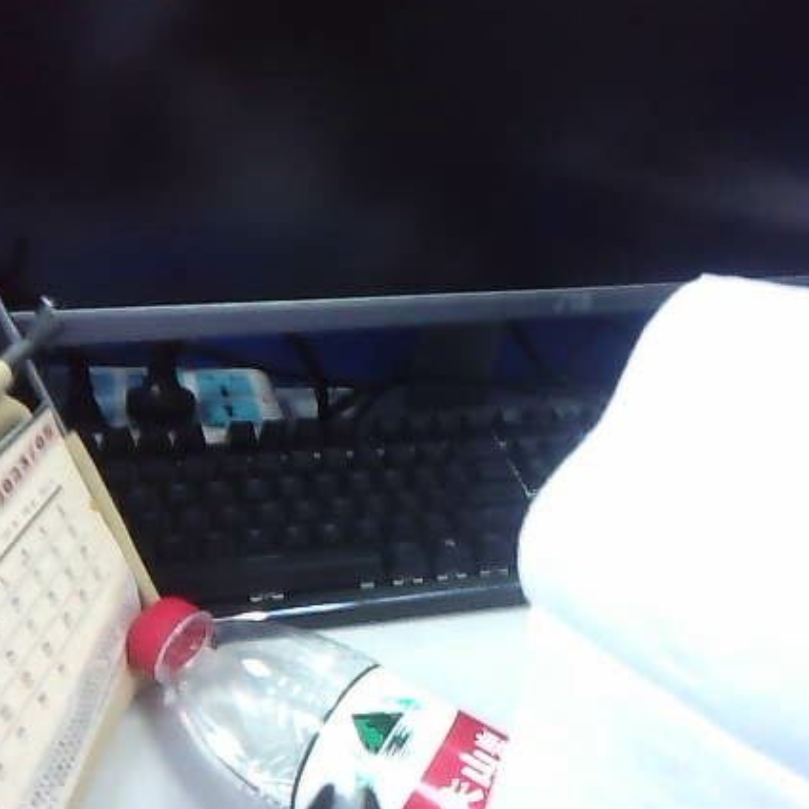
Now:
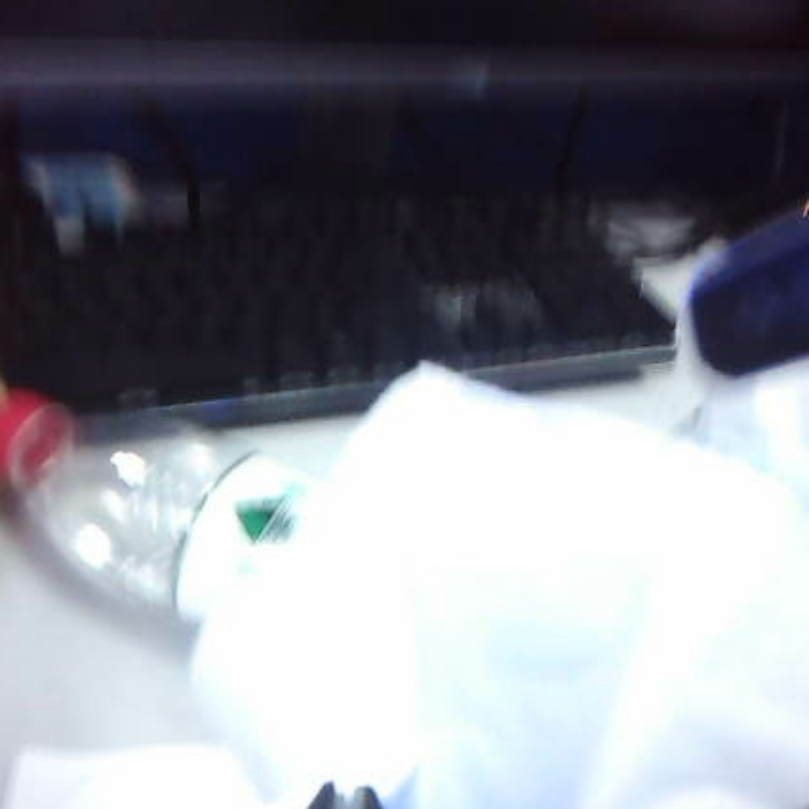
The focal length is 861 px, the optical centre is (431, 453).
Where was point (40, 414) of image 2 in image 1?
[188, 621]
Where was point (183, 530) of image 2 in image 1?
[309, 737]
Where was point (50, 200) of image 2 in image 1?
[200, 409]
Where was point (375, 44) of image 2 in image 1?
[489, 286]
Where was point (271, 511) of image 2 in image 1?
[390, 726]
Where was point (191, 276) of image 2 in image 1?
[318, 482]
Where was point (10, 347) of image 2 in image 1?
[162, 551]
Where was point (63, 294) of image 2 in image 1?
[208, 500]
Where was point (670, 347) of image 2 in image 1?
hidden
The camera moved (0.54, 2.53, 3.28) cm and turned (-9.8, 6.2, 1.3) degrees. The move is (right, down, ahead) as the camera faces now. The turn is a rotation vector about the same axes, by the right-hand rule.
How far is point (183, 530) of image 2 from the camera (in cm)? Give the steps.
In image 1: (309, 737)
Lens distortion: small
Without the rotation = (309, 737) rotated by (9.8, -6.2, -1.3) degrees = (224, 589)
Disparity in y = 589 − 530 = 59 px
Pixels from centre = 589 − 453 = 136 px
Depth = (focal length × move down − pixels from centre × move ahead) / disparity = (861 × 2.53 − 136 × 3.28) / 59 = (2178.33 − 446.08) / 59 = 1732.25 / 59 = 29.4 cm
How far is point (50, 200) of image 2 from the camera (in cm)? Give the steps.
In image 1: (200, 409)
Lens distortion: small
Without the rotation = (200, 409) rotated by (9.8, -6.2, -1.3) degrees = (87, 261)
Disparity in y = 261 − 200 = 61 px
Pixels from centre = 261 − 453 = -192 px
Depth = (focal length × move down − pixels from centre × move ahead) / disparity = (861 × 2.53 − (-192) × 3.28) / 61 = (2178.33 − (-629.76)) / 61 = 2808.09 / 61 = 46.0 cm
